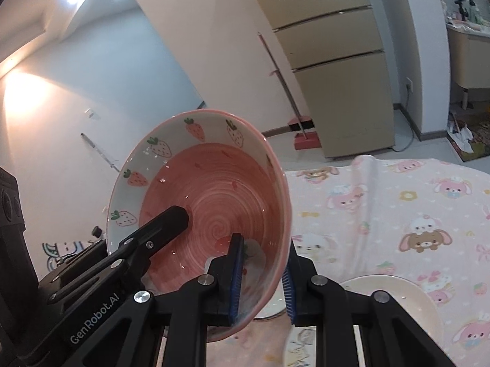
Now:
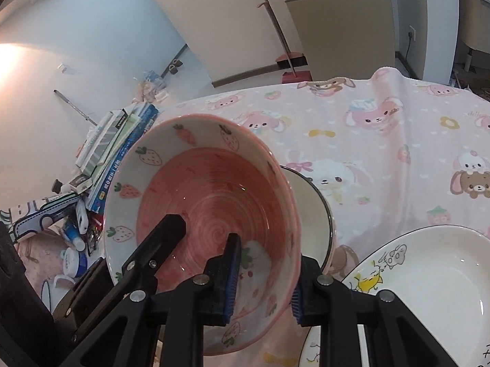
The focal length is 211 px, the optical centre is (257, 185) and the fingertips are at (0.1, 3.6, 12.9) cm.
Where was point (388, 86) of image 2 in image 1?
[360, 174]
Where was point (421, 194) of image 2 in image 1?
[373, 254]
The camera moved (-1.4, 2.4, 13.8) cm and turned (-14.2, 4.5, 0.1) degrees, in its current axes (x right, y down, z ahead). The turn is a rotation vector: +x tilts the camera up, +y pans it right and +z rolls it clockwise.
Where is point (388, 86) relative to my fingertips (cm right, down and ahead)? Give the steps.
In image 1: (360, 174)
Lens distortion: too large to triangulate
Depth ≈ 22.7 cm
Right of the camera ≈ 18.3 cm
Down from the camera ≈ -13.8 cm
From the fingertips = (right, down, depth) − fingertips = (18.3, -13.8, 22.7) − (0.1, 3.6, 12.9) = (18.2, -17.4, 9.8) cm
Is that point where the fingertips would close? no
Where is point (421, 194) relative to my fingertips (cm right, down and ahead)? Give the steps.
In image 1: (373, 254)
Lens distortion: too large to triangulate
Depth ≈ 17.2 cm
Right of the camera ≈ 17.4 cm
Down from the camera ≈ 0.9 cm
From the fingertips = (right, down, depth) − fingertips = (17.4, 0.9, 17.2) − (0.1, 3.6, 12.9) = (17.3, -2.7, 4.3) cm
Is that point where the fingertips would close? no
